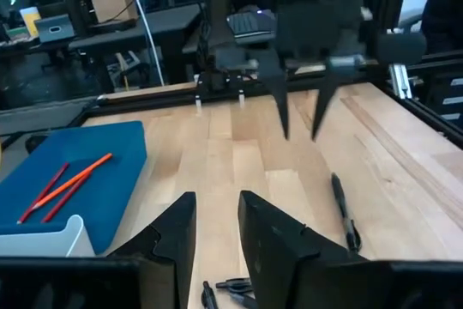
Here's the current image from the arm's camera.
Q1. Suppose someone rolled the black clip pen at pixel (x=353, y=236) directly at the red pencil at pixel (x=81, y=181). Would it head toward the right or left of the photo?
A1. Left

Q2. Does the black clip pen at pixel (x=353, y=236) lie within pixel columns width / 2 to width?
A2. Yes

